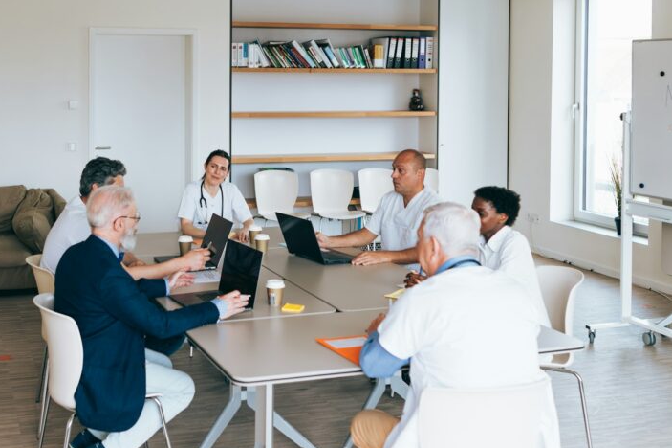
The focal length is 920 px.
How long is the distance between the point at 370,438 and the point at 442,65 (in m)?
6.61

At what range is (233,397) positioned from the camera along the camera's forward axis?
3.91 meters

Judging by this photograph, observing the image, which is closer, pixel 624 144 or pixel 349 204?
pixel 624 144

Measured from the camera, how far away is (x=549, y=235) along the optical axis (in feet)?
30.0

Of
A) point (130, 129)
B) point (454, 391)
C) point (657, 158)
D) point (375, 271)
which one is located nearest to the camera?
point (454, 391)

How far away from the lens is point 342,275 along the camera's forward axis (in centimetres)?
470

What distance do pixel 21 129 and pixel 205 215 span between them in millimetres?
3188

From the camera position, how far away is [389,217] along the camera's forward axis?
528 centimetres

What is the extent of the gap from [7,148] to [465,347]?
21.0 feet

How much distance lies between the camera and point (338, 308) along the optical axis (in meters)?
3.99

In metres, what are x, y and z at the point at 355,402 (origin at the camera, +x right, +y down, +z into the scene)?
(0.10, 0.94, 4.92)

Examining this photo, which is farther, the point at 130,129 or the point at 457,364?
the point at 130,129

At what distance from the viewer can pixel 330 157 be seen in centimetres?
895

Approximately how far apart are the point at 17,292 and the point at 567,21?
18.4 feet

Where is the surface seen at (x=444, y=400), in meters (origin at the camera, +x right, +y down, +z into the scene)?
(0.31, 0.50, 2.65)

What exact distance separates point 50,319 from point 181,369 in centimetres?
206

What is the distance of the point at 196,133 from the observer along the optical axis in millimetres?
8470

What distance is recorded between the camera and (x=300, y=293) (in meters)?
4.28

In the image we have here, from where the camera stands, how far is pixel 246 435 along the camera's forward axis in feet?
14.7

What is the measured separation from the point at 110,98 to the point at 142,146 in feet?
1.76

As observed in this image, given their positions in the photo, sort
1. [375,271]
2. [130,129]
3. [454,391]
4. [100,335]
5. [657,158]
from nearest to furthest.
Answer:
1. [454,391]
2. [100,335]
3. [375,271]
4. [657,158]
5. [130,129]

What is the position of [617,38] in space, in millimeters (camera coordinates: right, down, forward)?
(2590, -1700, 8475)

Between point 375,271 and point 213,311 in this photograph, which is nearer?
point 213,311
